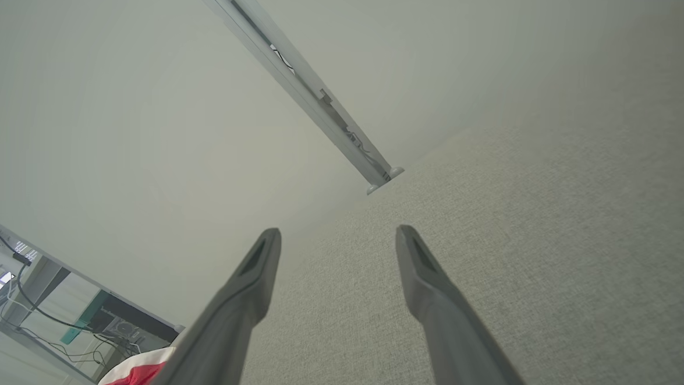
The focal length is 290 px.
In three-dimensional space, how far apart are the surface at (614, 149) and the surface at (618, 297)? approximately 4.9 inches
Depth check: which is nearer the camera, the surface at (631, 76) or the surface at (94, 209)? the surface at (631, 76)
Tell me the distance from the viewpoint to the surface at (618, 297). approximately 5.9 inches
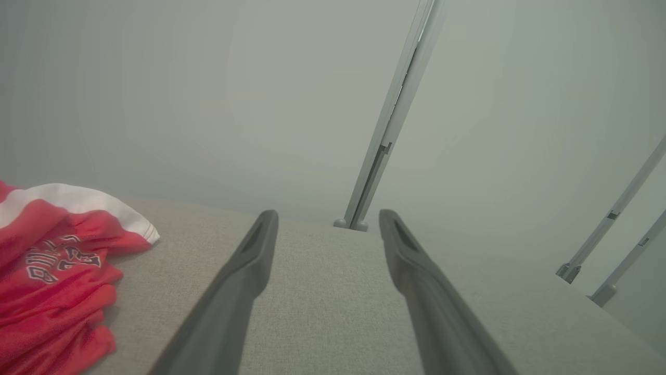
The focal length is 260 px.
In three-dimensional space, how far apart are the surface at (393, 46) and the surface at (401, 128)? approximately 7.9 inches
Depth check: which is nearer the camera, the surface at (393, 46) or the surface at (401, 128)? the surface at (393, 46)
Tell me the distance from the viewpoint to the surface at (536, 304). approximately 16.6 inches
